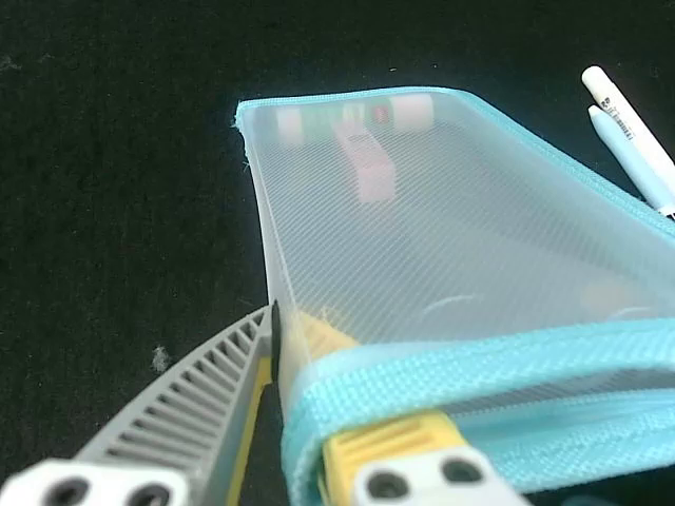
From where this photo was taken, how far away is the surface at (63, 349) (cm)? The surface at (63, 349) is at a depth of 24.8 cm.
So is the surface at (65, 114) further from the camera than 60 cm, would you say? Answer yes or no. No
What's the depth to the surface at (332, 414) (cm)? The camera is separated from the surface at (332, 414) by 8.5 cm.
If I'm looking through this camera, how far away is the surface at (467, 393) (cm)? The depth of the surface at (467, 393) is 9.2 cm.
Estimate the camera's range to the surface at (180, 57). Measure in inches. The surface at (180, 57) appears at a camera distance of 11.4 in.
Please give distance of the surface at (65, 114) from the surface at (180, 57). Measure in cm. The distance from the surface at (65, 114) to the surface at (180, 57) is 7.4 cm.
